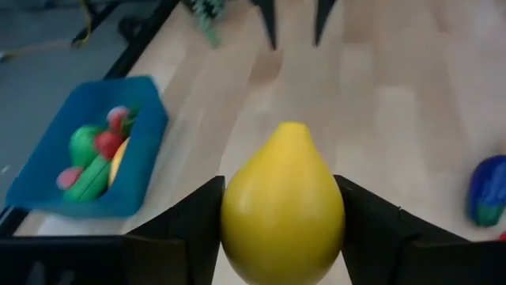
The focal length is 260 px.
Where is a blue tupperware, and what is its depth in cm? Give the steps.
Location: (141, 150)
Endpoints: (46, 131), (154, 164)
Size in pixels = √((154 − 46)² + (164 − 131)²) = 113 px
Physical size ≈ 14.1 cm
Distance = focal length × physical size ÷ size in pixels = 260 × 14.1 ÷ 113 = 32.4 cm
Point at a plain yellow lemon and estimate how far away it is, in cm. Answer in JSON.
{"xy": [282, 207], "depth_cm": 7.5}
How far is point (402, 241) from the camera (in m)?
0.060
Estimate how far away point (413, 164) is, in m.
0.281
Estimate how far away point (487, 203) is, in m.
0.226
